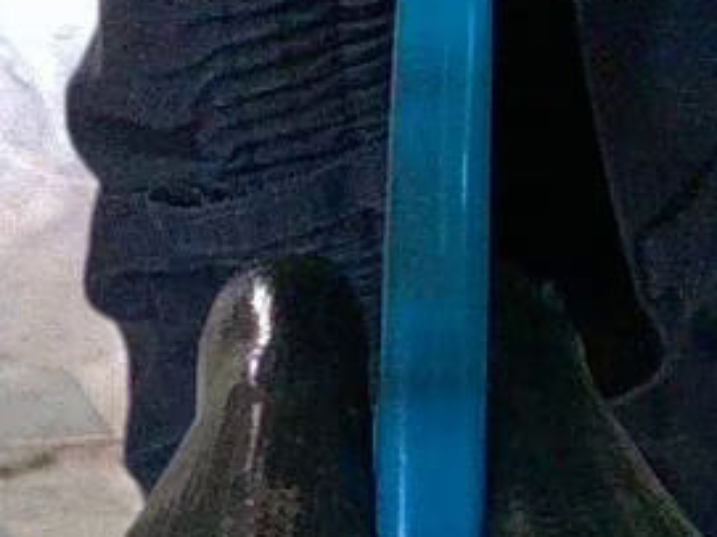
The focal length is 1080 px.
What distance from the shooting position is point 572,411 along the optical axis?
72 millimetres

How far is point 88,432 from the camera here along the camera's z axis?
959 mm

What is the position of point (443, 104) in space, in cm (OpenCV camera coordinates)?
(0.6, -1.1, 7.6)

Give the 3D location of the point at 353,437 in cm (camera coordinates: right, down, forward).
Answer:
(0.0, 1.1, 7.0)

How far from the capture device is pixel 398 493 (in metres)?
0.066

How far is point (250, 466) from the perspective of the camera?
66 millimetres

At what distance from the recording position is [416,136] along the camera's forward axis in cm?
7.5

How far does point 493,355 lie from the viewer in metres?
0.077

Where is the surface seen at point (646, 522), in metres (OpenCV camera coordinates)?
(0.017, 0.015, 0.065)

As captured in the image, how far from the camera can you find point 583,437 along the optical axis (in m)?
0.070

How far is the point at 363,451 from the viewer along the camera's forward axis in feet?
0.229

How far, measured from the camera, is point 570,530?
6.4 cm

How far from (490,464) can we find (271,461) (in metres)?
0.014
